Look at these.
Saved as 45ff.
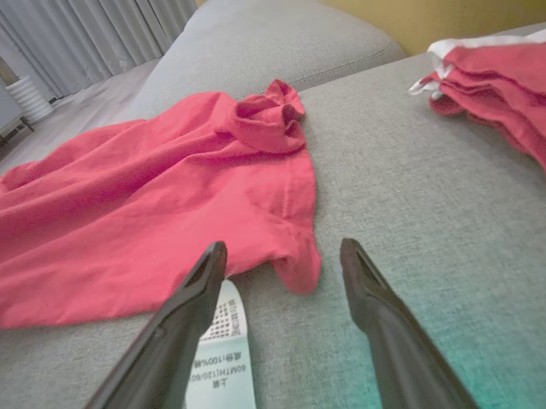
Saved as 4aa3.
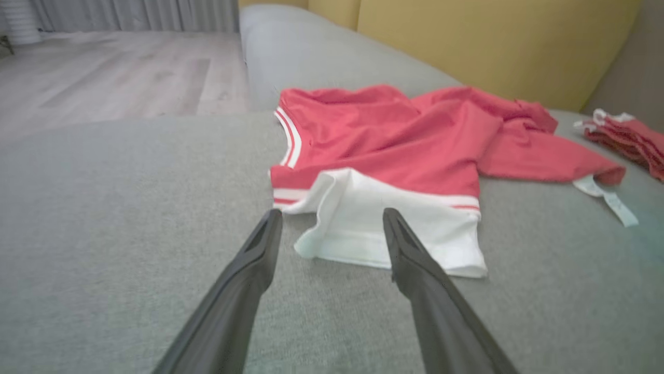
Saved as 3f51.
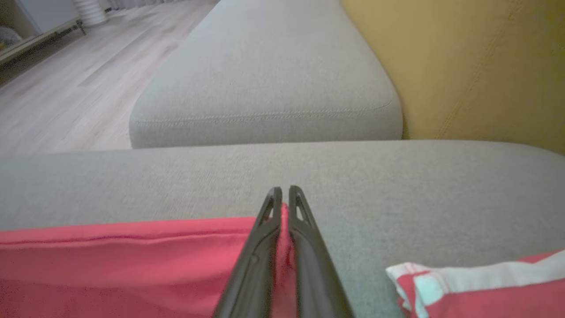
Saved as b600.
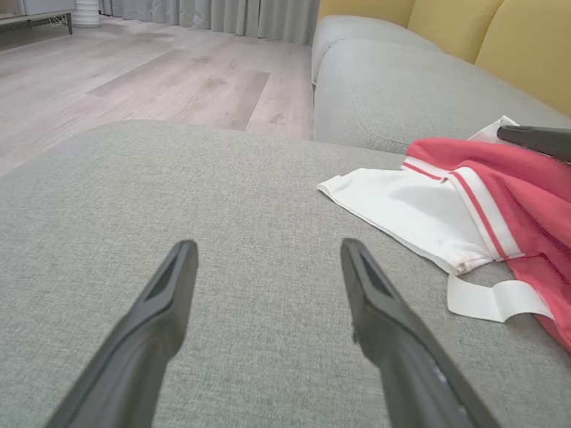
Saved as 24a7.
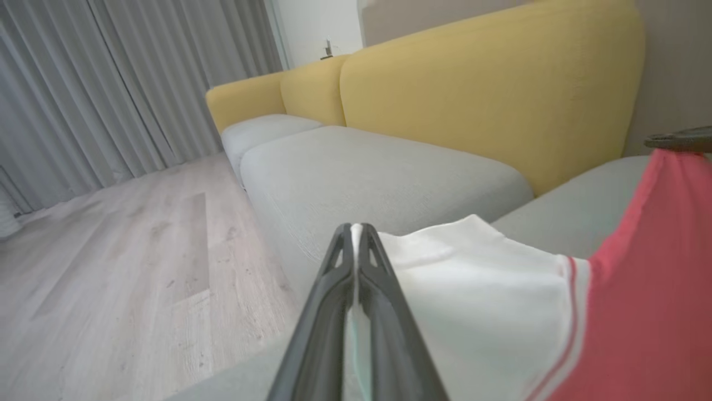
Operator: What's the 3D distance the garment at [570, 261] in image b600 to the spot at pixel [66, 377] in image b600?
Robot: around 29.8 cm
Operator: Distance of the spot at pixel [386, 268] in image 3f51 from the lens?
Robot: around 16.1 cm
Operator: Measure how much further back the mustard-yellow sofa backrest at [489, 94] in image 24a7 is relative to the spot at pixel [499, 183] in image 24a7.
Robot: around 9.7 cm
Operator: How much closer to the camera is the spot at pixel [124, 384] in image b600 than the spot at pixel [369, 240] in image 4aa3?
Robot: 10.5 cm
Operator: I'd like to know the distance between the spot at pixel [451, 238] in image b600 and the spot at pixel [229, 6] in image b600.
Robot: around 363.0 cm
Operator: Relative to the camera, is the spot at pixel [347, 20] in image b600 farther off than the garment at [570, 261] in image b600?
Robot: yep
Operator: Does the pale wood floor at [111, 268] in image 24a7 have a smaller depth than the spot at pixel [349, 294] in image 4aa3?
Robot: nope
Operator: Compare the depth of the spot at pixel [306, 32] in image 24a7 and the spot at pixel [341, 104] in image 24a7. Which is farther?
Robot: the spot at pixel [306, 32] in image 24a7
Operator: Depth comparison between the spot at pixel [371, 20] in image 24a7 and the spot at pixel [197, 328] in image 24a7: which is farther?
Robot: the spot at pixel [371, 20] in image 24a7
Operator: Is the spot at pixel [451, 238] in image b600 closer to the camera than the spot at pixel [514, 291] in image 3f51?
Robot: nope
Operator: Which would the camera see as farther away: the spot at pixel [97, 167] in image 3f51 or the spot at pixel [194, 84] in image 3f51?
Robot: the spot at pixel [194, 84] in image 3f51
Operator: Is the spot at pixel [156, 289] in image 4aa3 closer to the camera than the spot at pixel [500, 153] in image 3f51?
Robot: yep
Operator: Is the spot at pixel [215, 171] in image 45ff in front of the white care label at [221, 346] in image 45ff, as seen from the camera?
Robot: nope
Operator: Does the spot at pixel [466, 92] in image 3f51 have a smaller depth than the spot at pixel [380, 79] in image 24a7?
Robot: yep
